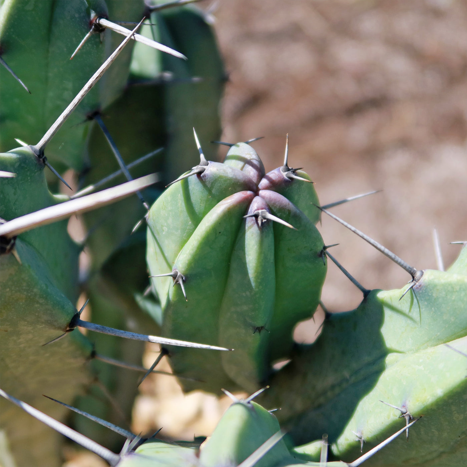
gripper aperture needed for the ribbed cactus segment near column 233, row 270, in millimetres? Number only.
62
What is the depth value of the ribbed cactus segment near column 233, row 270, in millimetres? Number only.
263
